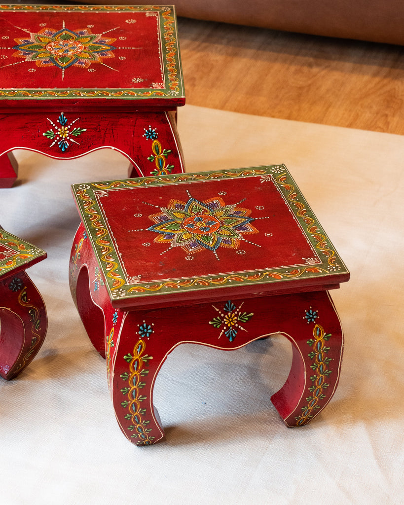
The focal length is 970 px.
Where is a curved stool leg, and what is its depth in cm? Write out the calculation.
Position in the image: (135, 381)
Opposite edges: (130, 312), (140, 444)
Span in pixels = √((140 − 130)² + (444 − 312)²) = 132 px
Real span ≈ 15.6 cm
Distance = focal length × real span ÷ span in pixels = 970 × 15.6 ÷ 132 = 114.6 cm
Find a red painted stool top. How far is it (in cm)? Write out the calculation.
Position in the image: (206, 237)
Opposite edges: (87, 232), (331, 244)
Span in pixels = √((331 − 87)² + (244 − 232)²) = 244 px
Real span ≈ 29.5 cm
Distance = focal length × real span ÷ span in pixels = 970 × 29.5 ÷ 244 = 117.3 cm
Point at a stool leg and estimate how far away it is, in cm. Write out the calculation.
Position in the image: (311, 359)
Opposite edges: (300, 425), (322, 291)
Span in pixels = √((322 − 300)² + (425 − 291)²) = 136 px
Real span ≈ 16.5 cm
Distance = focal length × real span ÷ span in pixels = 970 × 16.5 ÷ 136 = 117.7 cm
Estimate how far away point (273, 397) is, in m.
1.27
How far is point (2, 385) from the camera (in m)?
1.29
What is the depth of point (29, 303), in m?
1.24
